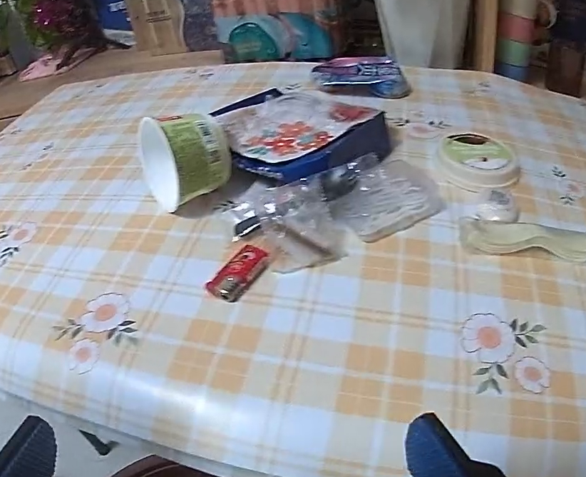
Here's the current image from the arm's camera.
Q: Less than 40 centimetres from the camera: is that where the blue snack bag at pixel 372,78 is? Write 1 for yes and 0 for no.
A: 0
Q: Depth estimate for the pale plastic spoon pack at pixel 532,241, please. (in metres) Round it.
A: Approx. 0.31 metres.
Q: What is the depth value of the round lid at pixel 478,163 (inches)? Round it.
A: Approx. 15 inches.
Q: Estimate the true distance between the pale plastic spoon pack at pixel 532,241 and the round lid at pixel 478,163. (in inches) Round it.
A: Approx. 4 inches.
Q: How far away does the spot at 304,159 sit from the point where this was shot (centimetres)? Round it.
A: Approx. 35 centimetres.
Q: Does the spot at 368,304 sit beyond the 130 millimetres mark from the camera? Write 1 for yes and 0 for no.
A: 1
